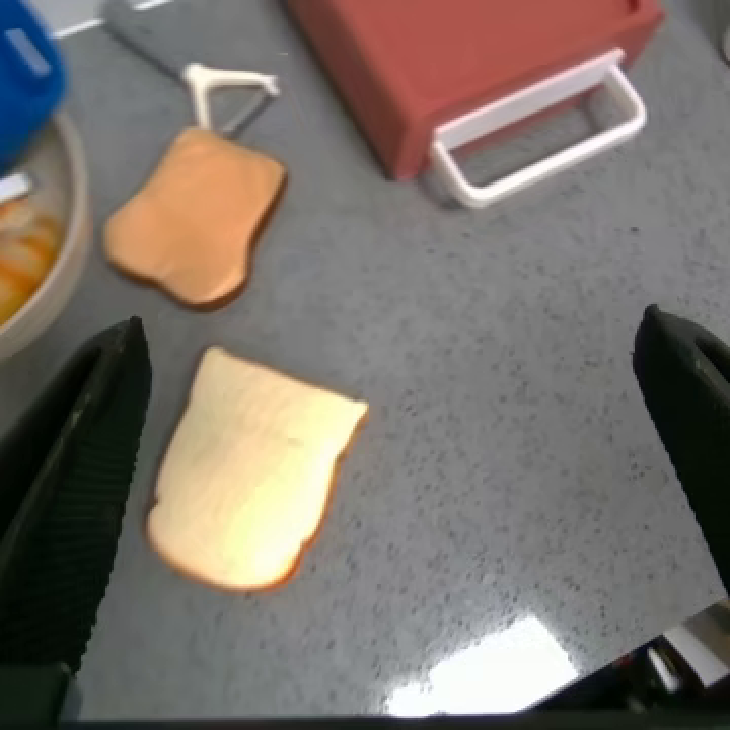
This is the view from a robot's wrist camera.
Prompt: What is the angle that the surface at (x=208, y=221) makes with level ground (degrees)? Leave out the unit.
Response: 2

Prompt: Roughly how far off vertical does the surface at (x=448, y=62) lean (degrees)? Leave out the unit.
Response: 81

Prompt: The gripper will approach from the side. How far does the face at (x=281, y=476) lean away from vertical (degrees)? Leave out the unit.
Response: 89

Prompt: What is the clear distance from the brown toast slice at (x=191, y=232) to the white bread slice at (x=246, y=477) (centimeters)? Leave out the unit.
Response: 2.7

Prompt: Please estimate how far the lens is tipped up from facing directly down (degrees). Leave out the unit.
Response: 16

